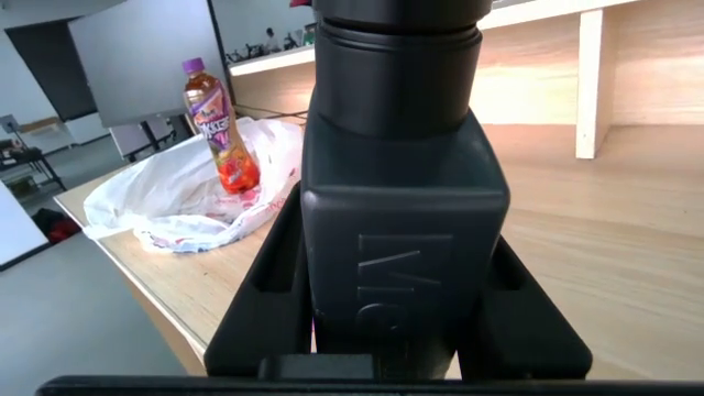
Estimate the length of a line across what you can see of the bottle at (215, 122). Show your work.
Real span: about 21.8 cm
Edges: (189, 59), (243, 190)
Span in pixels = sqrt((243 - 189)^2 + (190 - 59)^2) = 142 px
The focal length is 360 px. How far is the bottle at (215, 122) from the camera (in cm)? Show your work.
Distance = focal length * real span / span in pixels = 360 * 21.8 / 142 = 55.3 cm
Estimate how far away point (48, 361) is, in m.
1.859
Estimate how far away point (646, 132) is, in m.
0.418
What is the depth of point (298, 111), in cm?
89.6
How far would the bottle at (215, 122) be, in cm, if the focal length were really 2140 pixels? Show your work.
Distance = focal length * real span / span in pixels = 2140 * 21.8 / 142 = 328.5 cm
